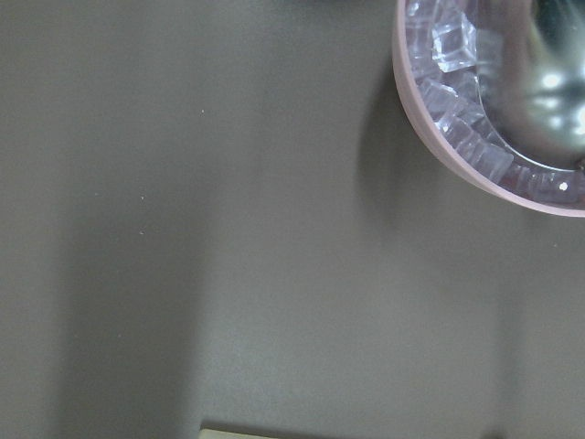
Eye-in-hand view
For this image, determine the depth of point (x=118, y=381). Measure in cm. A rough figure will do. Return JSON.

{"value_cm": 30}

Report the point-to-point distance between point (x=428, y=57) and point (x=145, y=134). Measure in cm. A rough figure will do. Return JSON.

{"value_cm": 19}

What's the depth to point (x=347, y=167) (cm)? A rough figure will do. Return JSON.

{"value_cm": 30}

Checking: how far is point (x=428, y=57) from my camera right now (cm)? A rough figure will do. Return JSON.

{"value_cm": 24}

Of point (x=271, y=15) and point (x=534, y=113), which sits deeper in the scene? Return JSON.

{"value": "point (x=271, y=15)"}

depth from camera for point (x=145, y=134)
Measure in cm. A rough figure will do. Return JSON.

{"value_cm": 29}

